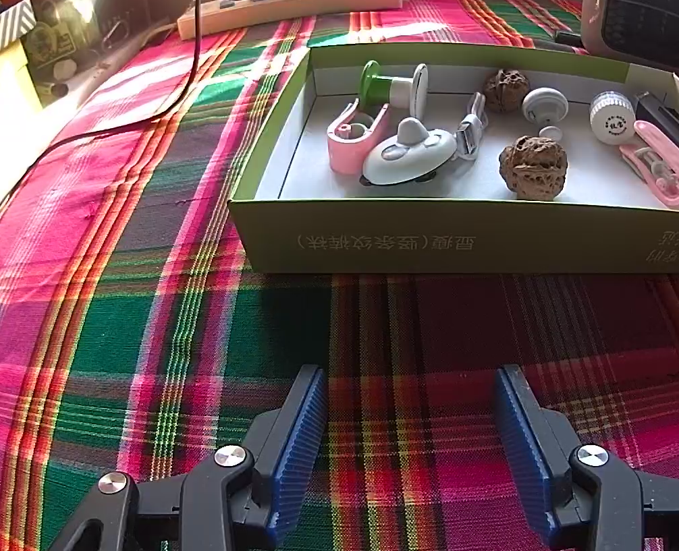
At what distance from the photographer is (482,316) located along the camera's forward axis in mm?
137

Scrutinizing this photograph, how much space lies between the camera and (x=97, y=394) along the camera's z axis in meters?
0.14

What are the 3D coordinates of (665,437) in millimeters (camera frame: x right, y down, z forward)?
(103, 54, 96)

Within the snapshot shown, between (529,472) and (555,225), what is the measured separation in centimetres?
8.0

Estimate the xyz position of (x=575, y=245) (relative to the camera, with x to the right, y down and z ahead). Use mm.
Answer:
(80, -10, 126)

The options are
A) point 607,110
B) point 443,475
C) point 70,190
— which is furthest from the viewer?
point 70,190

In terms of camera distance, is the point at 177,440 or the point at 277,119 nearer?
the point at 177,440

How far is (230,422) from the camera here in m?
0.13

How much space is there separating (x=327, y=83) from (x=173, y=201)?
116 millimetres

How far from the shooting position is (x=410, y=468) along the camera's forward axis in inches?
4.31

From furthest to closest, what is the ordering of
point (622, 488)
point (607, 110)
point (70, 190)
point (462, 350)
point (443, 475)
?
point (70, 190) → point (607, 110) → point (462, 350) → point (443, 475) → point (622, 488)

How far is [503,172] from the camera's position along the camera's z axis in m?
0.16

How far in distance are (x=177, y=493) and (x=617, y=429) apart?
0.12 meters

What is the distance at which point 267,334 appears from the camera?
145mm

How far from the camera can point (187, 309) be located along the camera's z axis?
156mm

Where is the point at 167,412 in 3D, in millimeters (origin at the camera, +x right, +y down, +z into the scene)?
(-61, 46, 130)

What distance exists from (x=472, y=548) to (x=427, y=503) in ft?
0.06

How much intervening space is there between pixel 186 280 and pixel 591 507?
0.16 m

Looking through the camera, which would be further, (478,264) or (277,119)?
(277,119)

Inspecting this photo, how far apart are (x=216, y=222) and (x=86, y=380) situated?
9.1 cm

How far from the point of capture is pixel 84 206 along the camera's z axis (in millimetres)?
213

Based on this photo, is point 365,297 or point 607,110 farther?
point 607,110

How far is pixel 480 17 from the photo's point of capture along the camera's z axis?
1.141ft
